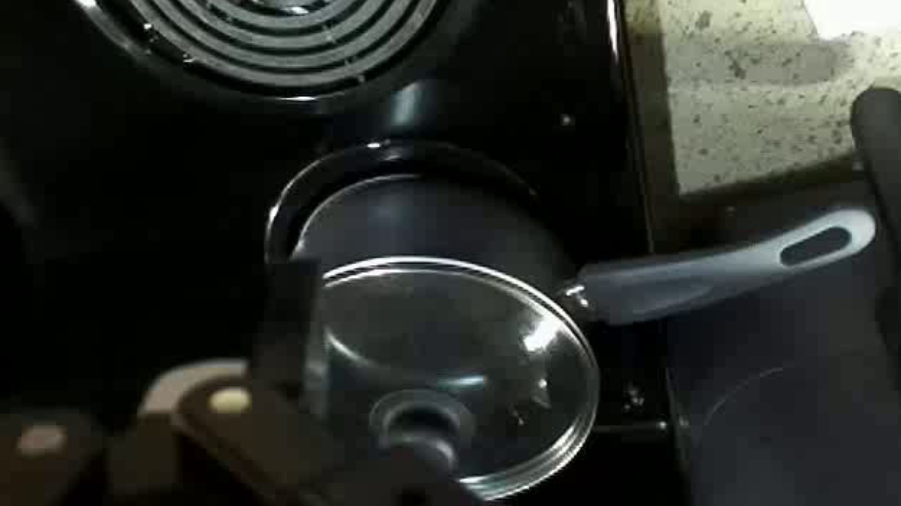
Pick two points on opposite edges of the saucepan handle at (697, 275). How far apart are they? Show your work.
Physical size ~ 15.2 cm
Opposite edges: (569, 305), (873, 234)
Apparent size = sqrt((873 - 569)**2 + (305 - 234)**2) = 312 px
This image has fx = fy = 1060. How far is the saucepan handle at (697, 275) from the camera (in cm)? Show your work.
Depth = focal length * physical size / apparent size = 1060 * 15.2 / 312 = 51.6 cm
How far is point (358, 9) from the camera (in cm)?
54.0
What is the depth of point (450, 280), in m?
0.536
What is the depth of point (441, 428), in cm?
56.8
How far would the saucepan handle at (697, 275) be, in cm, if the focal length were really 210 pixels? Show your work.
Depth = focal length * physical size / apparent size = 210 * 15.2 / 312 = 10.2 cm
